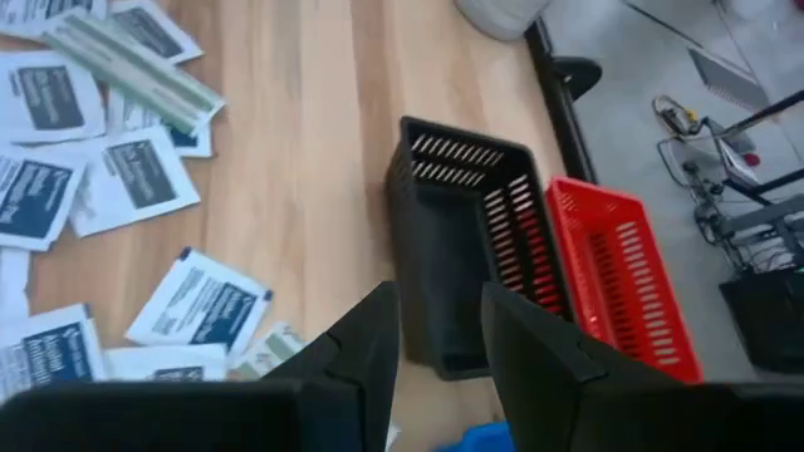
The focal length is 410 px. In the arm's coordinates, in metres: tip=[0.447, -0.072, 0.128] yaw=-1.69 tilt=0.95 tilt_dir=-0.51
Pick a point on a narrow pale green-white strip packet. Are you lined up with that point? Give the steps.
Narrow pale green-white strip packet: pixel (91, 39)
Where the gripper would land if lowered straight down: (298, 368)
Offset right in the picture ≈ -0.140 m
Offset up in the picture ≈ 0.161 m
Picture right, in the arm's axes = (cos(yaw), sin(yaw)) = (cos(-1.69), sin(-1.69)) = (-0.119, -0.993)
Picture up, in the arm's axes = (-sin(yaw), cos(yaw)) = (0.993, -0.119)
Move = offset right × picture right + offset up × picture up = -0.140 × (-0.119, -0.993) + 0.161 × (0.993, -0.119) = (0.177, 0.120) m
Goal = tip + move = (0.447, -0.072) + (0.177, 0.120) = (0.624, 0.048) m
Distance to move = √(0.177² + 0.120²) = 0.214 m
Lined up (within 0.02 m)? 0.214 ≥ 0.02, so no
